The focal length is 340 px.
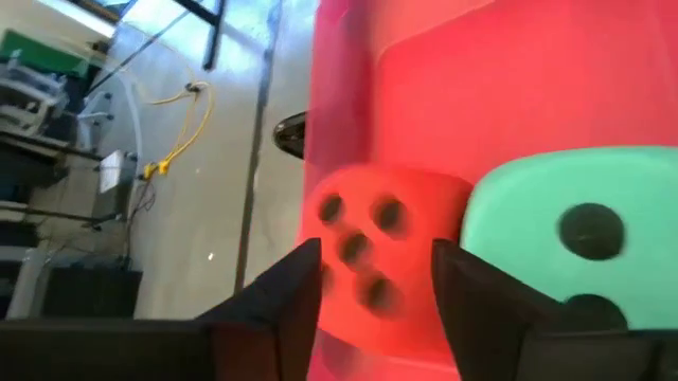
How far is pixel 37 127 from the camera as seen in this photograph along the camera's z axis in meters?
2.424

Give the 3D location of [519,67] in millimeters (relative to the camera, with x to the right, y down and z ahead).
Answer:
(115, -82, 221)

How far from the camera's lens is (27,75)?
8.228 feet

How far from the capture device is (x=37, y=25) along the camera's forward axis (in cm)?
263.7

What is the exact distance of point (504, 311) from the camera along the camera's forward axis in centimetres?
6.6

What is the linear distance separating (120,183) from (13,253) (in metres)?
0.622

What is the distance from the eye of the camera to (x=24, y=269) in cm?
172.5

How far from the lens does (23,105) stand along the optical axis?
241.0cm

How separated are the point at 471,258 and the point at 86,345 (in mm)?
81

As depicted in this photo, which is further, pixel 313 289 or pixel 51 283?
pixel 51 283

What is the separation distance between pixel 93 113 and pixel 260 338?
351.1 centimetres

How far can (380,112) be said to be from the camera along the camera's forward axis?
28.1 cm

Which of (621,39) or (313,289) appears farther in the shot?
(621,39)

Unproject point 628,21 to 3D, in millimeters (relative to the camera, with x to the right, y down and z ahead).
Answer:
(158, -95, 188)

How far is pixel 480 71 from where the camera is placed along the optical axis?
237mm

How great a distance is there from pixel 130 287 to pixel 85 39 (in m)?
2.286

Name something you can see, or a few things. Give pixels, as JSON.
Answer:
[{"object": "red die", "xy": [364, 249]}, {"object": "green die", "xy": [577, 233]}]

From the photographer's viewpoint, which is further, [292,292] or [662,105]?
[662,105]
